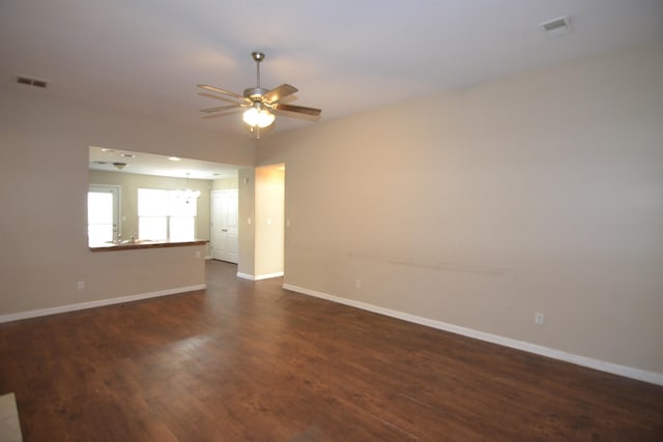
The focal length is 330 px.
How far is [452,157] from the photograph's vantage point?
155 inches

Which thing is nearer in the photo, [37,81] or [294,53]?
[294,53]

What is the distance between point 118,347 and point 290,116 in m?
3.61

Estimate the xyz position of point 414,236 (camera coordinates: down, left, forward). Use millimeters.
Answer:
(202, -1085, 4273)

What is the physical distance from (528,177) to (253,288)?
4.64 m

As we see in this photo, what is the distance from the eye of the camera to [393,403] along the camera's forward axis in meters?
2.45

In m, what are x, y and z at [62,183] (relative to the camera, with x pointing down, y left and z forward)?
(-0.50, 3.59, 4.39)

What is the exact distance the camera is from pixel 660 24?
8.29 ft

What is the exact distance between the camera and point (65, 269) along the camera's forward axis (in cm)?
445

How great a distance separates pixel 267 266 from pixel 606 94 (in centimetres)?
587

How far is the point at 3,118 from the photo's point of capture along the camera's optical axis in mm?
3957

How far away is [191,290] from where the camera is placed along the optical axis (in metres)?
5.74

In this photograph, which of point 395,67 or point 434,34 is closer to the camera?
point 434,34

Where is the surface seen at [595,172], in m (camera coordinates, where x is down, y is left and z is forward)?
(-0.45, -2.44, 3.04)

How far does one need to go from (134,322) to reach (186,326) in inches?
28.4

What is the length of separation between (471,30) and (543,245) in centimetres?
215

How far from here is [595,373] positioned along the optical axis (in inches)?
116

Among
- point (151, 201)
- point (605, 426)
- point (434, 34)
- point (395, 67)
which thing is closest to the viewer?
point (605, 426)

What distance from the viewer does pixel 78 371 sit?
2.86 m

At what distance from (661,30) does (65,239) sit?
264 inches

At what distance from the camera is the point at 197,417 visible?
88.2 inches

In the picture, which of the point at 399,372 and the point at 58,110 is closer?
the point at 399,372

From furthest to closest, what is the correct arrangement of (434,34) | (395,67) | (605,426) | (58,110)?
(58,110)
(395,67)
(434,34)
(605,426)
